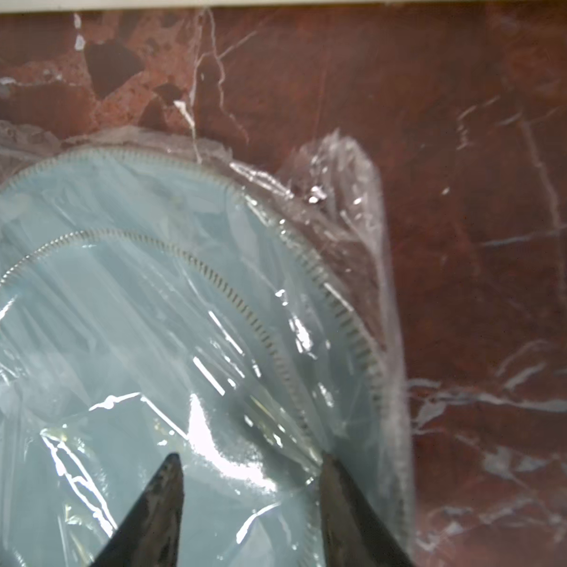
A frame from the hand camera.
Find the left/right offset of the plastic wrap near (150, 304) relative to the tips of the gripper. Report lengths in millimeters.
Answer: Left: 38 millimeters
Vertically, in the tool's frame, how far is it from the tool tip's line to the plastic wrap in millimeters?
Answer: Up: 28 millimeters
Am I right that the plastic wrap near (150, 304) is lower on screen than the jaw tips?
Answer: No
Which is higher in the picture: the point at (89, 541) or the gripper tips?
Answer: The gripper tips
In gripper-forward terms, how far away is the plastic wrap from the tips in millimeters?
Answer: 42 millimeters
